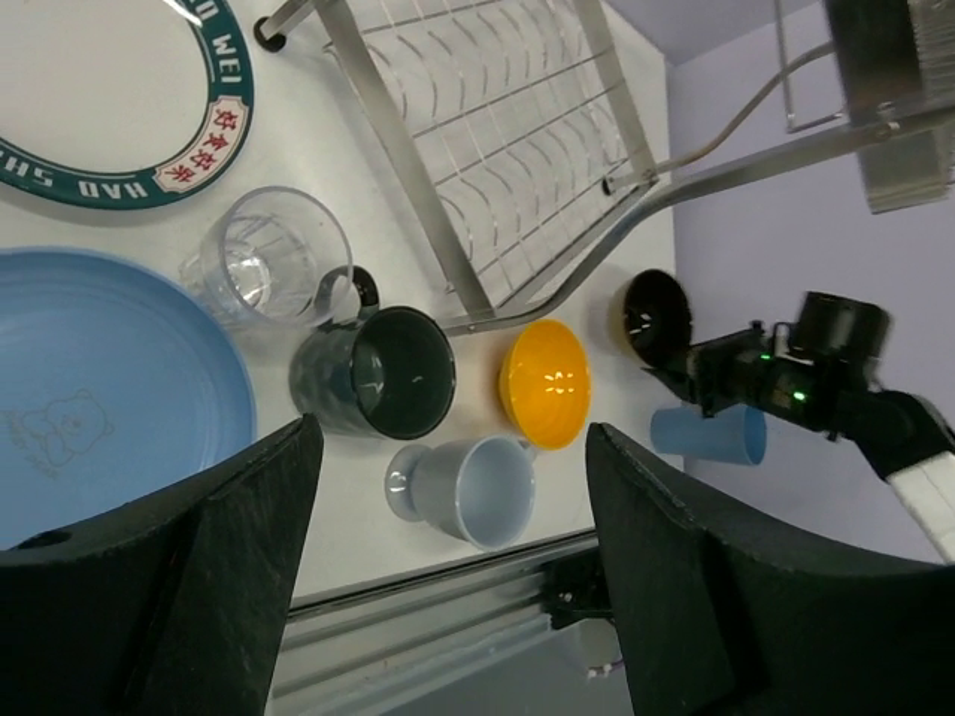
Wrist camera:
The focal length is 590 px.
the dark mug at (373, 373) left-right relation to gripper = left
